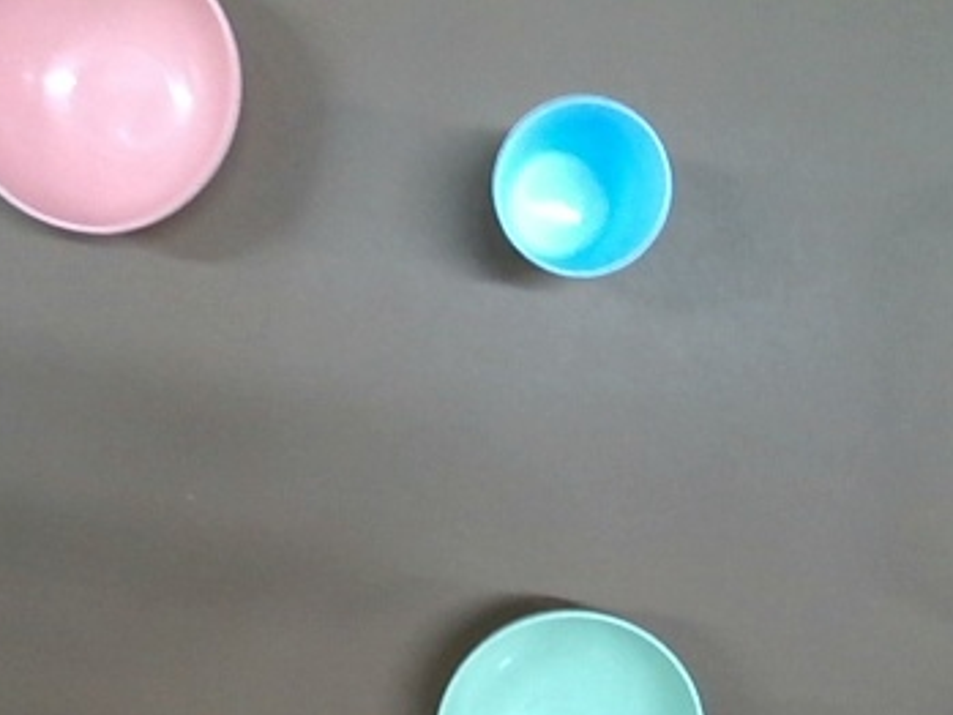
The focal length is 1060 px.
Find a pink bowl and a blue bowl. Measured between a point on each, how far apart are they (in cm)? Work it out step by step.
Pink bowl: pixel (94, 61), depth ≈ 51.7 cm
Blue bowl: pixel (585, 176), depth ≈ 52.3 cm
Difference in the image plane ≈ 24.9 cm
Depth difference = 52.3 − 51.7 = 0.6 cm
Total distance = √(difference in the image plane² + depth difference²) = √(24.9² + 0.6²) = 24.9 cm
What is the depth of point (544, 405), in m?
0.553
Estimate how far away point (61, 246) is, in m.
0.543
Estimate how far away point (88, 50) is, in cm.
51.6
